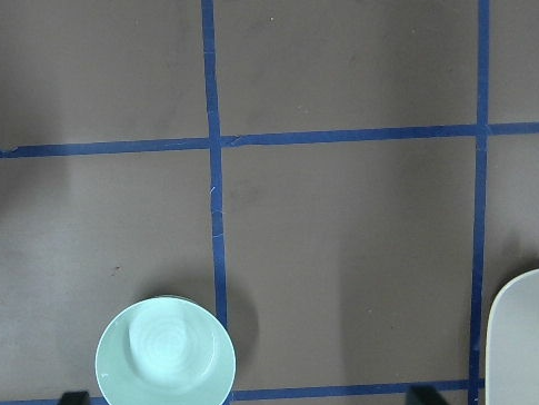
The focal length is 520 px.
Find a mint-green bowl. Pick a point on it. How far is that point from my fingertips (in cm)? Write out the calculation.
Where the fingertips would meet: pixel (244, 400), depth ≈ 16.0 cm
Mint-green bowl: pixel (166, 361), depth ≈ 48.3 cm
Forward = object depth − fingertip depth = 48.3 − 16.0 = 32.3 cm
Right of the fingertips ≈ -5.0 cm
Down from the fingertips ≈ 8.0 cm
Distance = √(forward² + right² + down²) = √(32.3² + (-5.0)² + 8.0²) = 33.6 cm
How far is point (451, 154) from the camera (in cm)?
45.9
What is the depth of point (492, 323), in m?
0.47
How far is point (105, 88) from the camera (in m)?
0.45
